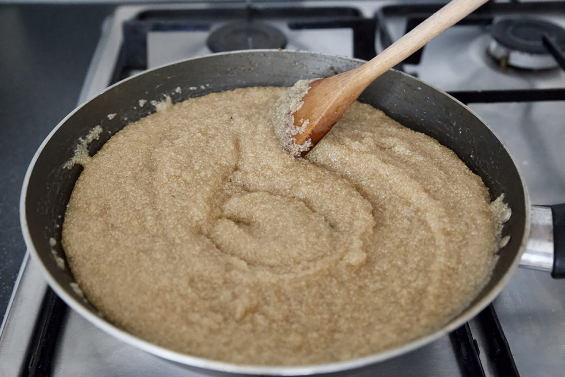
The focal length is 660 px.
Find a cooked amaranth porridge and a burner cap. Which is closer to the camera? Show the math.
Cooked amaranth porridge: at (276, 233), depth: about 36.3 cm
Burner cap: at (245, 37), depth: about 51.1 cm
Depths: 36.3 < 51.1
Closer to the camera: cooked amaranth porridge
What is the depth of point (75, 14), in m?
0.605
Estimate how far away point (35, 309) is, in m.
0.357
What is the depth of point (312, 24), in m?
0.515
